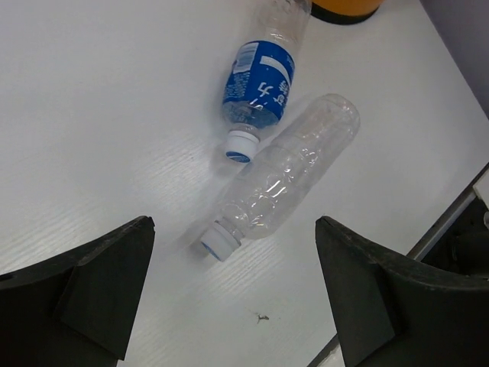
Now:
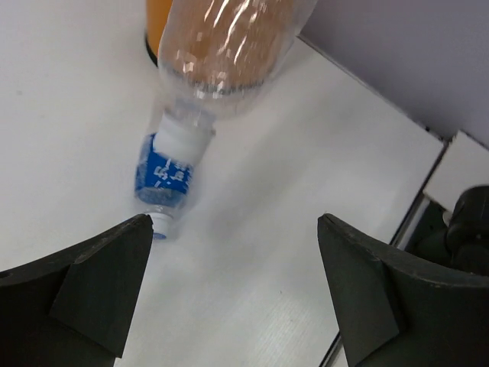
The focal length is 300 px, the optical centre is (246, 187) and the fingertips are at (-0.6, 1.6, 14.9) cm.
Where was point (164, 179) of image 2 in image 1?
[261, 98]
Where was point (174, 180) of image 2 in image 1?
[274, 102]
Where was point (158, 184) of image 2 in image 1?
[254, 102]
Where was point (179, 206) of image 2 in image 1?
[268, 130]
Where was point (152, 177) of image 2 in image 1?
[253, 92]
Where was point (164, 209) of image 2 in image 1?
[253, 129]
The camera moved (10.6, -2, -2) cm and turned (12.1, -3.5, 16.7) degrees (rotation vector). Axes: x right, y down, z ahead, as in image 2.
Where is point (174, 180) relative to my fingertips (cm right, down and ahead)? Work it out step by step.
In image 1: (274, 102)
Lens distortion: small
With the camera's turn undone = (274, 102) rotated by (-12.1, 3.5, -16.7) degrees = (275, 160)
Disparity in x = 275 - 174 = 101 px
Pixels from centre = 275 - 246 = 29 px
Depth = (focal length × move right - pixels from centre × move ahead) / disparity = (300 × 10.6 - 29 × (-2)) / 101 = (3180 - (-58)) / 101 = 3238 / 101 = 32.1 cm
Right of the camera = (x - centre x) × depth / focal length = (174 - 246) × 32.1 / 300 = -7.7 cm
Down from the camera = (y - centre y) × depth / focal length = (180 - 187) × 32.1 / 300 = -0.7 cm
Offset = (right, down, depth) - fingertips = (-7.7, -0.7, 32.1) - (-0.6, 1.6, 14.9) = (-7.1, -2.3, 17.2) cm
Between the fingers? no
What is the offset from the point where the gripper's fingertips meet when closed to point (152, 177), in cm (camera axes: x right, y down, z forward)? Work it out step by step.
In image 1: (253, 92)
Lens distortion: small
With the camera's turn undone = (253, 92) rotated by (-12.1, 3.5, -16.7) degrees = (253, 157)
Disparity in x = 253 - 152 = 101 px
Pixels from centre = 253 - 246 = 7 px
Depth = (focal length × move right - pixels from centre × move ahead) / disparity = (300 × 10.6 - 7 × (-2)) / 101 = (3180 - (-14)) / 101 = 3194 / 101 = 31.6 cm
Right of the camera = (x - centre x) × depth / focal length = (152 - 246) × 31.6 / 300 = -9.9 cm
Down from the camera = (y - centre y) × depth / focal length = (177 - 187) × 31.6 / 300 = -1.1 cm
Offset = (right, down, depth) - fingertips = (-9.9, -1.1, 31.6) - (-0.6, 1.6, 14.9) = (-9.3, -2.7, 16.7) cm
Between the fingers? no
